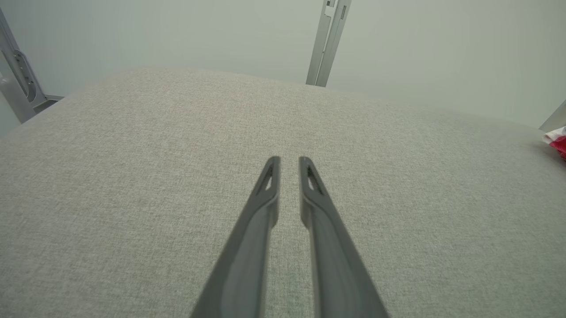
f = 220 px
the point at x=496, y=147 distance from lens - 34.8 centimeters
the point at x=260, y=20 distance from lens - 64.4 centimeters
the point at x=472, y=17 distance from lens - 62.4 centimeters
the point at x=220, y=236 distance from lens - 16.6 centimeters
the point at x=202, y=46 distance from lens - 69.4 centimeters
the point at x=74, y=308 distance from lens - 12.1 centimeters
